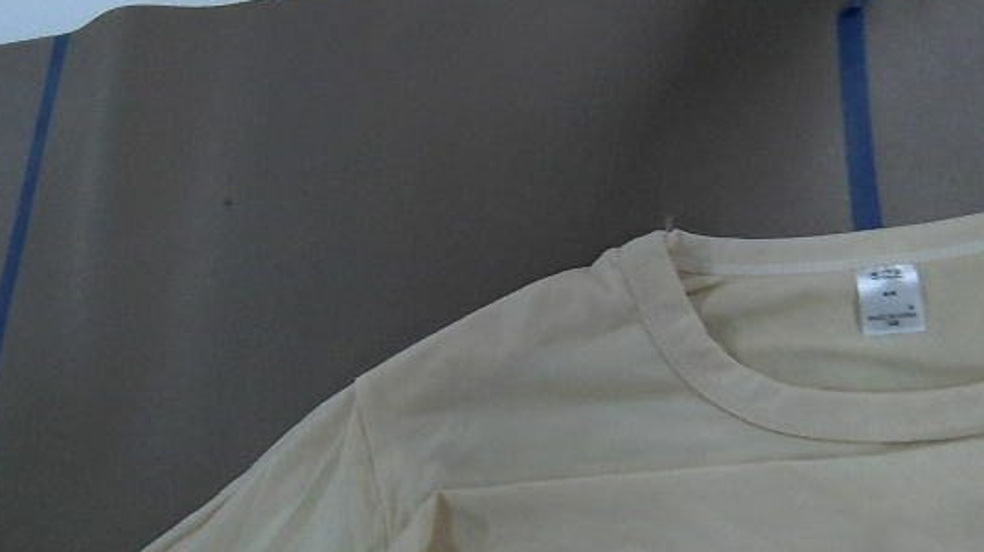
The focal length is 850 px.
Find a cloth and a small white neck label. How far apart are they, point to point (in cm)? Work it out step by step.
Cloth: at (652, 517), depth ≈ 30.6 cm
Small white neck label: at (889, 295), depth ≈ 30.8 cm
Gap in the image plane ≈ 11.8 cm
Depth gap = 30.8 − 30.6 = 0.2 cm
Total distance = √(gap in the image plane² + depth gap²) = √(11.8² + 0.2²) = 11.8 cm
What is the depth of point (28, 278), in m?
0.423
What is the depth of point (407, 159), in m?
0.386
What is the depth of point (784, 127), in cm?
34.1
